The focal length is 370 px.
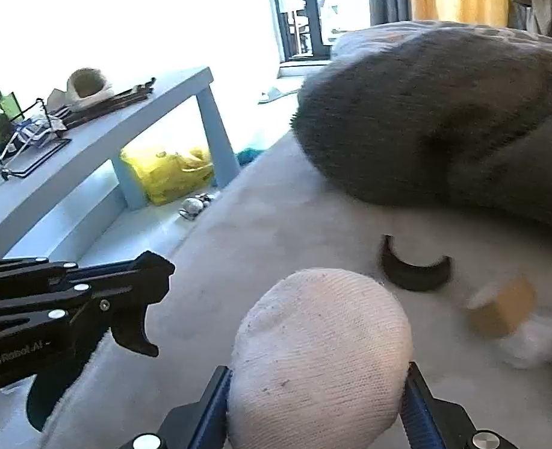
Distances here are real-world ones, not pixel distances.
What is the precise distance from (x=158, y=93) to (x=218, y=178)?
34.4 cm

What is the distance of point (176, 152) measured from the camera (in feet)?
4.02

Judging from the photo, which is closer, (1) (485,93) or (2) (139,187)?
(1) (485,93)

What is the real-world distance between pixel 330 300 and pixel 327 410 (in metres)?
0.03

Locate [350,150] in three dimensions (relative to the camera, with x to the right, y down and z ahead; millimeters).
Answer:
(53, -54, 264)

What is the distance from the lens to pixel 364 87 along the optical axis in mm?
242

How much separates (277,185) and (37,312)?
0.26m

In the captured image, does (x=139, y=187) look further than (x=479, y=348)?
Yes

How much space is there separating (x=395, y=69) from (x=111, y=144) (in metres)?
0.54

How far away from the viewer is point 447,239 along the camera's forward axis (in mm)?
259

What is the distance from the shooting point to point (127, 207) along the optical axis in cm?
131.1

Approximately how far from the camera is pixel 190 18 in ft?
4.88

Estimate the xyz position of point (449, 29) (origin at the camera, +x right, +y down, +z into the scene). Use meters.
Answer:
(0.132, -0.161, 0.243)

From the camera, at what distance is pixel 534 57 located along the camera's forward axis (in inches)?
8.73

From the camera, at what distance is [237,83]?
1911 millimetres

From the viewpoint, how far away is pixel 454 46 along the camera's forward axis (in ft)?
0.74

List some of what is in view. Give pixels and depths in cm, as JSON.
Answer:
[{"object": "white sock ball", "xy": [317, 375], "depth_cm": 9.3}]

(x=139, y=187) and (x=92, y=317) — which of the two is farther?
(x=139, y=187)
